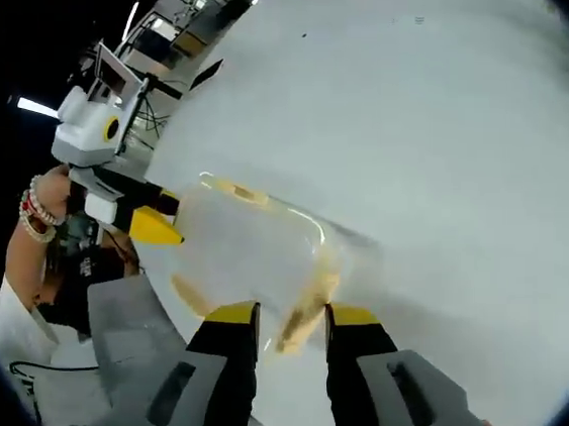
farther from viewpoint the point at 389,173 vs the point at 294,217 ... the point at 294,217
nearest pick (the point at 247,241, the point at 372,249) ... the point at 372,249
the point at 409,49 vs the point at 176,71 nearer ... the point at 409,49
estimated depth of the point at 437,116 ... 0.151m
